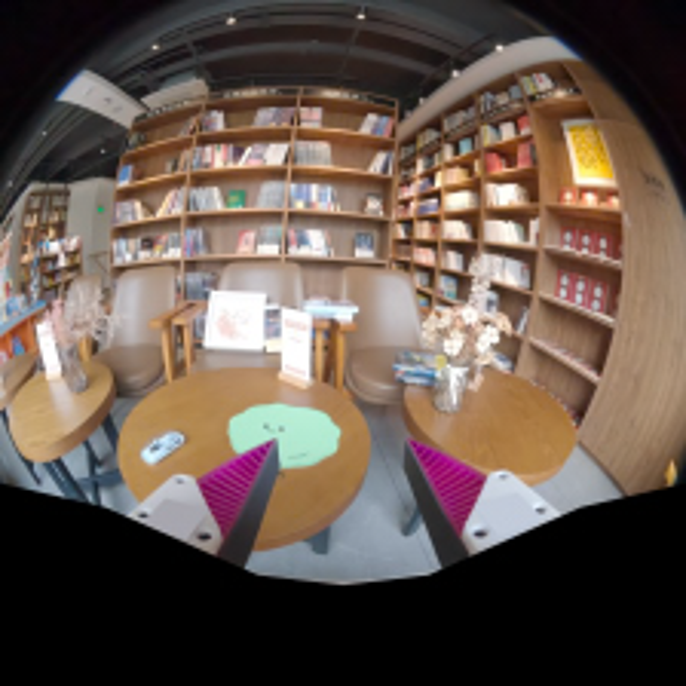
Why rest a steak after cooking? Resting helps the meat keep its juices when it is cut.
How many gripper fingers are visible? Two fingers
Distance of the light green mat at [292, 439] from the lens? 0.54 m.
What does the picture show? A gripper reaches toward a round wooden table with a green mat and a computer mouse, in a room lined with bookshelves.
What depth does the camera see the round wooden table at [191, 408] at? 0.59 m.
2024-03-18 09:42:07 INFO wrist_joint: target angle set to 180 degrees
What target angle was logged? The target angle was set to 180 degrees.
